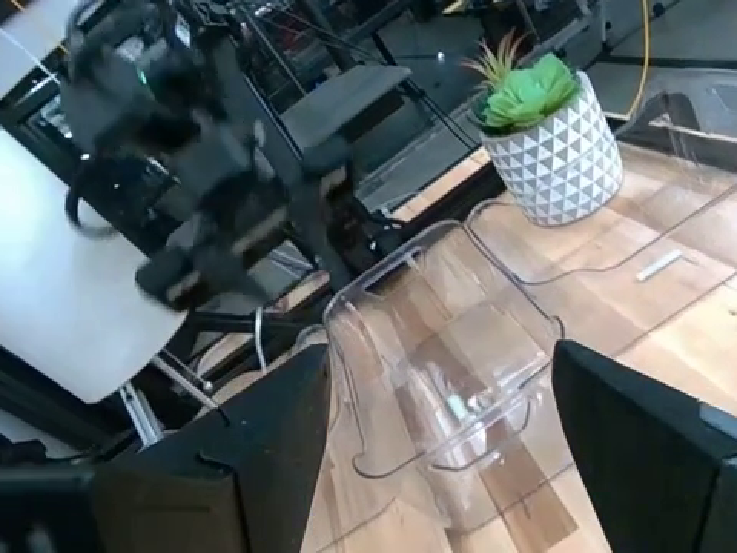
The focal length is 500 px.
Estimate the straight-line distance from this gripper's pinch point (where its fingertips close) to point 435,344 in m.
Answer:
0.47

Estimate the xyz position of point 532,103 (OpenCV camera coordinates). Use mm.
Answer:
(173, -182, 515)

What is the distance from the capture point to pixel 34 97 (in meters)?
3.42

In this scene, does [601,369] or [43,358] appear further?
[43,358]

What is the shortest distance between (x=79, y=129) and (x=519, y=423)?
1.311ft

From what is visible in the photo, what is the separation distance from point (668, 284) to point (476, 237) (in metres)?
0.28

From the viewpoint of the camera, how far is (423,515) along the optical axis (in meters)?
0.41

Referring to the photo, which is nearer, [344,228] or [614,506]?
[614,506]

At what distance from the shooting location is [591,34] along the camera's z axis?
333.9 cm

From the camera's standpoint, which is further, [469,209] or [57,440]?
[57,440]

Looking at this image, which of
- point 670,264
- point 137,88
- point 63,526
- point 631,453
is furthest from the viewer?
point 670,264

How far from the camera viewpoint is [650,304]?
42.4 centimetres

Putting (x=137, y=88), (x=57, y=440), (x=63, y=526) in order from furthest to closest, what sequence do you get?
1. (x=57, y=440)
2. (x=137, y=88)
3. (x=63, y=526)

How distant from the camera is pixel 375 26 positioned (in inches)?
133.64

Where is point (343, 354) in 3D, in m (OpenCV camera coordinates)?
(-0.032, 0.103, 0.669)

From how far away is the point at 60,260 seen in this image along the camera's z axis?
49.4 cm

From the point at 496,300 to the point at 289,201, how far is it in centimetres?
27.9

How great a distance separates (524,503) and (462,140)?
3.25 meters

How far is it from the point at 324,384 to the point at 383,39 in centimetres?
374.9

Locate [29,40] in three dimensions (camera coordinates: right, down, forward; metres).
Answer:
(-2.101, -1.467, 3.210)

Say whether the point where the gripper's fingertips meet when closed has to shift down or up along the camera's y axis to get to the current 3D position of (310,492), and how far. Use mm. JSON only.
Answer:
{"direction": "down", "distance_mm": 20}

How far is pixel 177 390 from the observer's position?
75.6 centimetres

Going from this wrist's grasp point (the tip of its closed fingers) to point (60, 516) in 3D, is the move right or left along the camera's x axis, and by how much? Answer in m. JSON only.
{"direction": "left", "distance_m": 0.039}

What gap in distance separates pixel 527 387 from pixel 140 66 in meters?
0.39

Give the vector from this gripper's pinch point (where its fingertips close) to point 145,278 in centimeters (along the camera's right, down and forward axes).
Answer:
(-17.4, -1.7, 25.3)

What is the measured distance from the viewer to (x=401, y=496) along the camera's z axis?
0.44 m

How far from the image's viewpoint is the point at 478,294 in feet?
1.94
